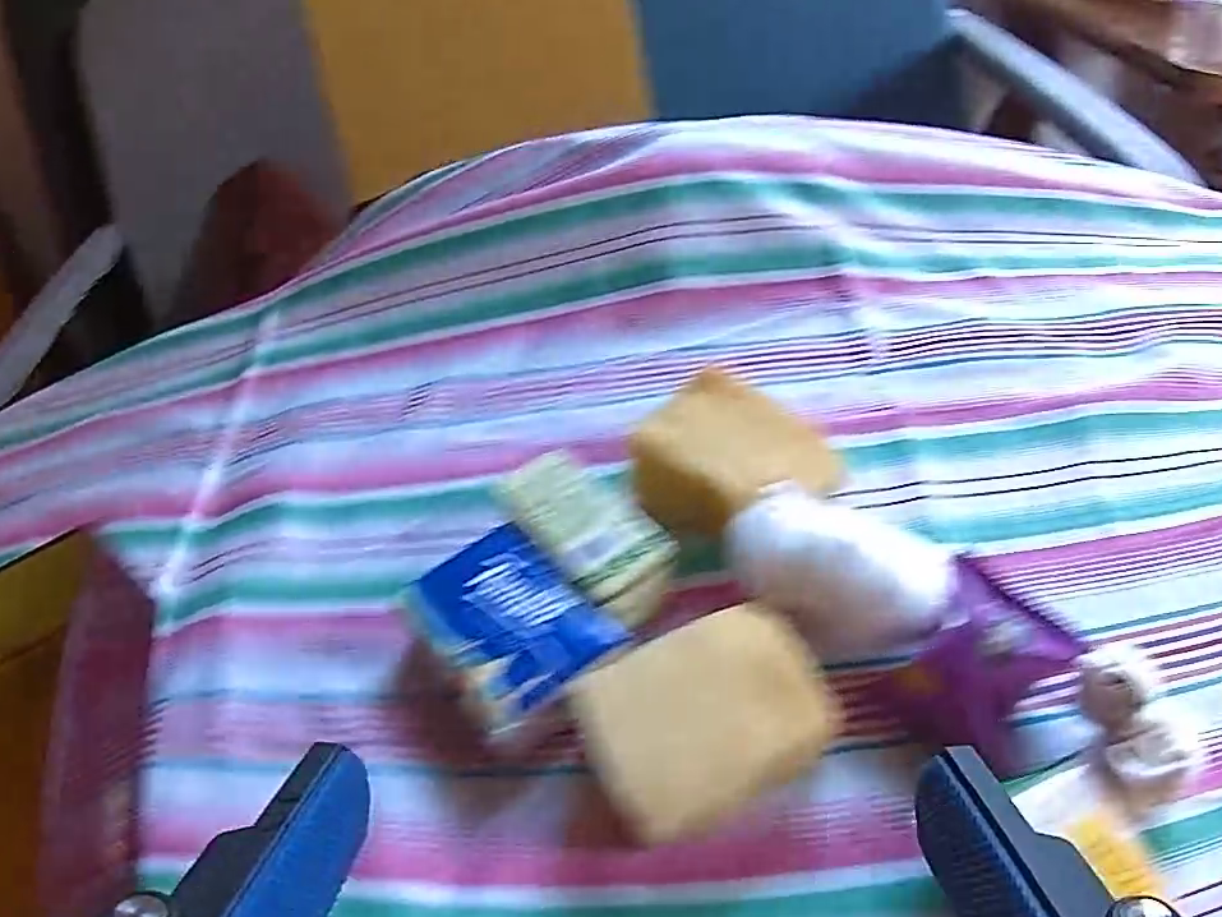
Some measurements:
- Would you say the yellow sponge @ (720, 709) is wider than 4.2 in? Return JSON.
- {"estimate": false}
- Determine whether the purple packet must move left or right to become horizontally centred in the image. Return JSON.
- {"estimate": "left"}
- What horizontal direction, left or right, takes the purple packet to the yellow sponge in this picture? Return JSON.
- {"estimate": "left"}
